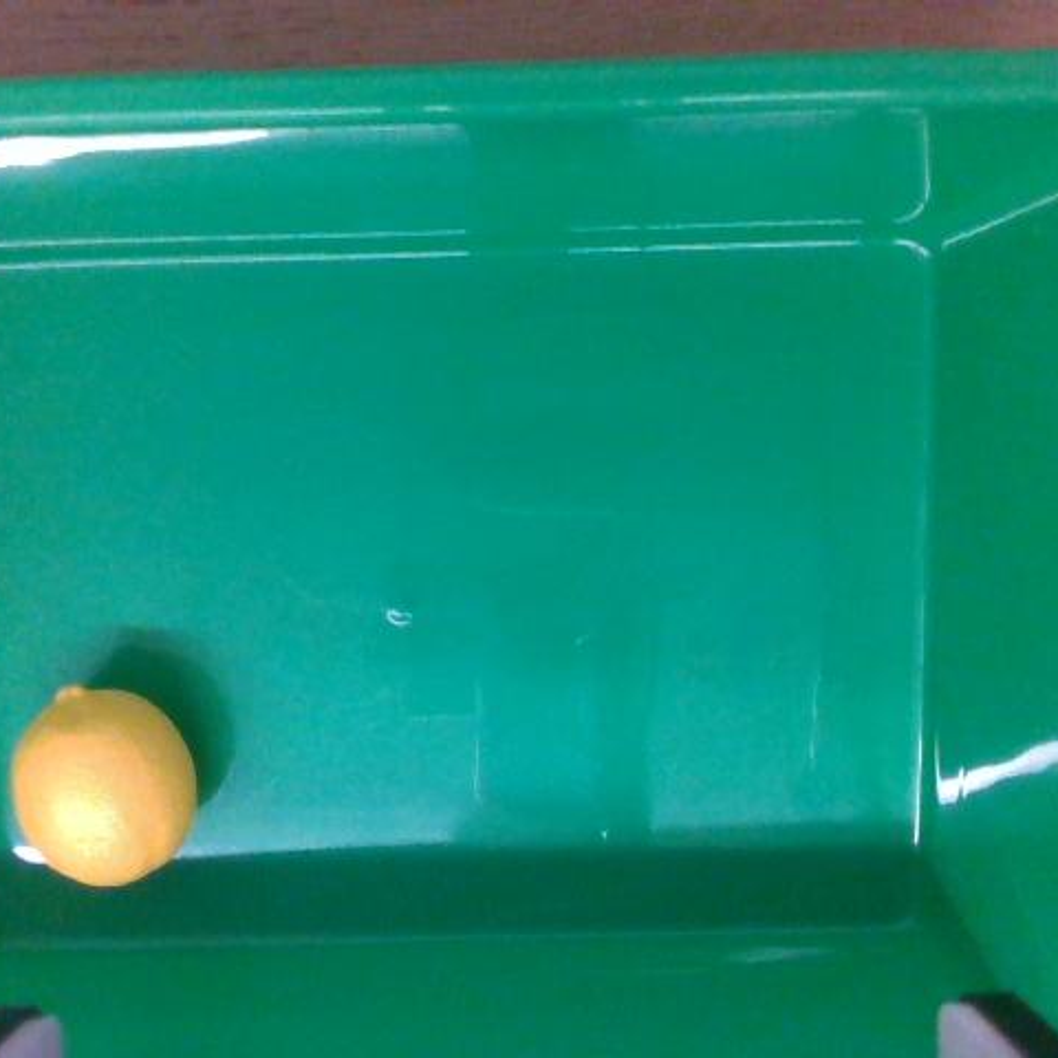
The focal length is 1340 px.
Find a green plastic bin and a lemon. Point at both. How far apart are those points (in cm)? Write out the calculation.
Green plastic bin: pixel (1030, 444), depth ~ 36.9 cm
Lemon: pixel (102, 790), depth ~ 40.3 cm
Gap in the image plane ~ 28.1 cm
Depth gap = 40.3 - 36.9 = 3.4 cm
Straight-line distance = sqrt(gap in the image plane**2 + depth gap**2) = sqrt(28.1**2 + 3.4**2) = 28.3 cm
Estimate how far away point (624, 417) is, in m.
0.435
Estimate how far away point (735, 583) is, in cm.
44.3
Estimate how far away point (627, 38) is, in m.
0.416
